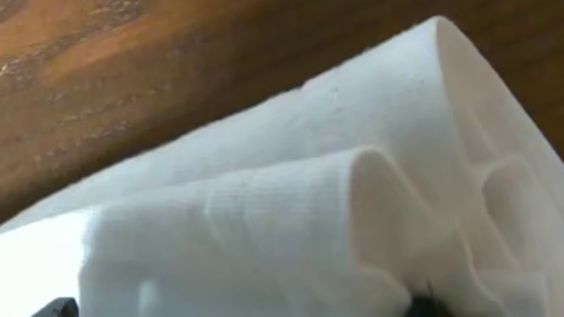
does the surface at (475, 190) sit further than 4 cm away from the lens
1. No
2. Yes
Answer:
2
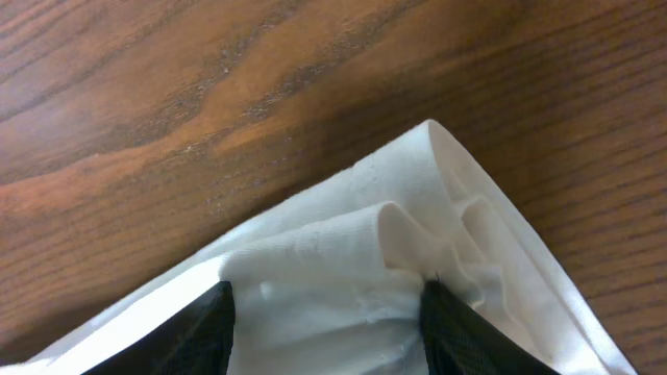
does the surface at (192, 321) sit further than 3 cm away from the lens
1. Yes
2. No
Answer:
1
